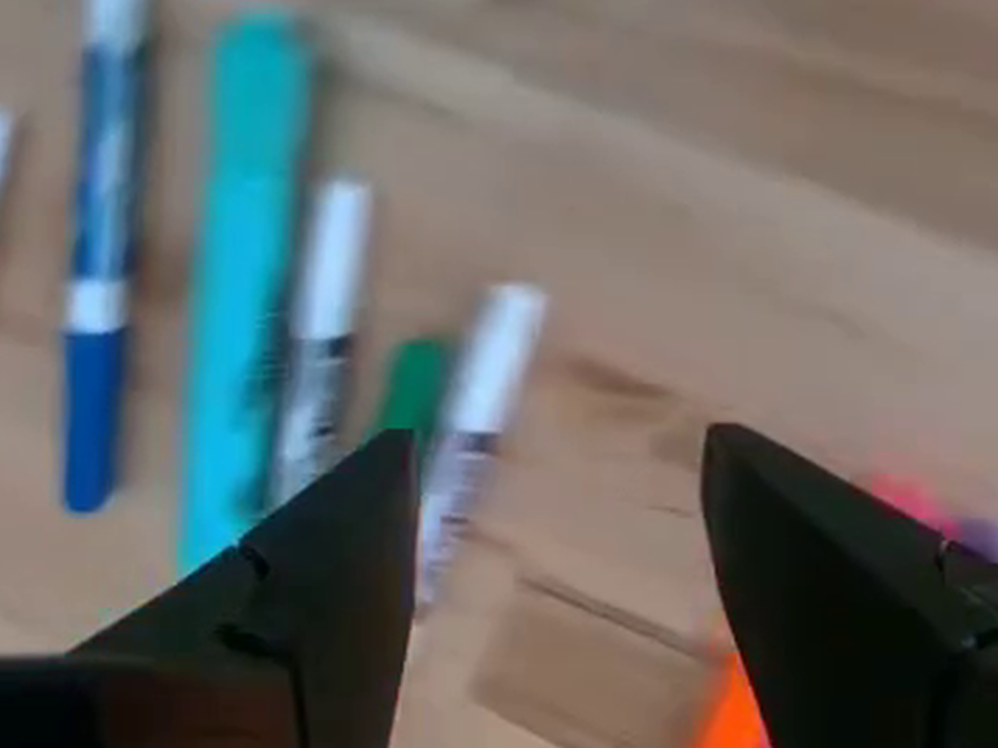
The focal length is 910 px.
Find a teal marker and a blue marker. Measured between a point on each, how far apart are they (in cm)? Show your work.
Teal marker: at (264, 54), depth ≈ 16.1 cm
Blue marker: at (116, 65), depth ≈ 17.6 cm
Gap in the image plane ≈ 3.3 cm
Depth gap = 17.6 - 16.1 = 1.5 cm
Total distance = sqrt(gap in the image plane^2 + depth gap^2) = sqrt(3.3^2 + 1.5^2) = 3.6 cm
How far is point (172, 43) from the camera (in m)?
0.179
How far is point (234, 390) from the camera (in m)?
0.181
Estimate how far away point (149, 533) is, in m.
0.218
